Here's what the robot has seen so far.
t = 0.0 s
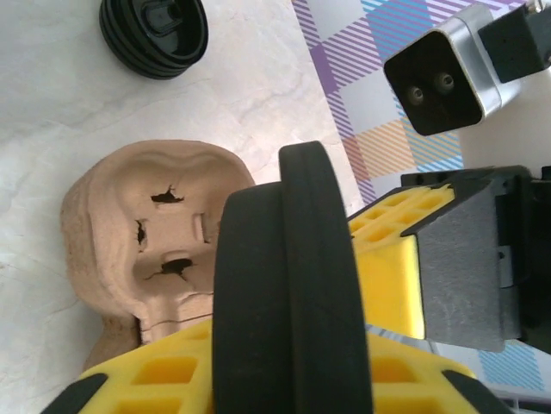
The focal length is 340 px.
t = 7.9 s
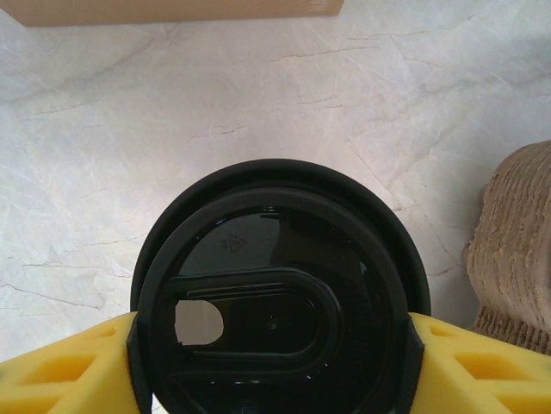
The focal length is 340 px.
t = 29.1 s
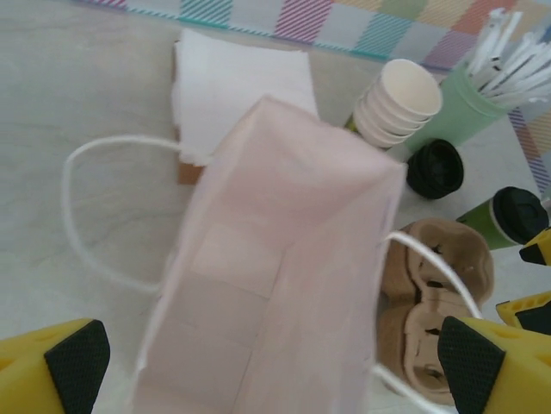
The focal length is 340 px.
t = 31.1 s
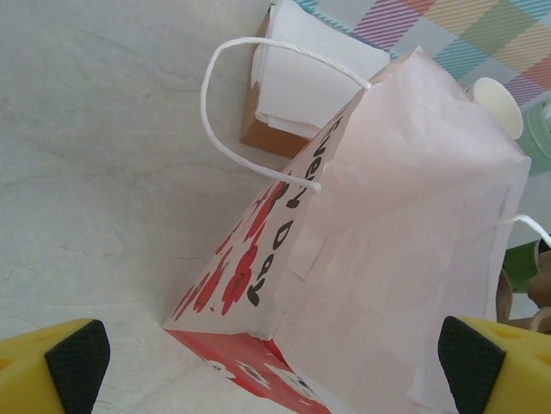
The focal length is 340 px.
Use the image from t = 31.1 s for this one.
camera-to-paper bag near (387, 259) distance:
30.4 centimetres.
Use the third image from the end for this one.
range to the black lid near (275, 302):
9.0 centimetres.
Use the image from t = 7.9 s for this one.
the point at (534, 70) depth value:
23.2 centimetres.
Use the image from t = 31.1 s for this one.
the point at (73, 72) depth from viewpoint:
39.2 centimetres.
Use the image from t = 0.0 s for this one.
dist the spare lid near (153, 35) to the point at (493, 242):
29.7 centimetres.
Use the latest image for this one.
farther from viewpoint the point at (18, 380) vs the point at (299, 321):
The point at (299, 321).
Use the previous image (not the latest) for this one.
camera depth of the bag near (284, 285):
41.5 centimetres.
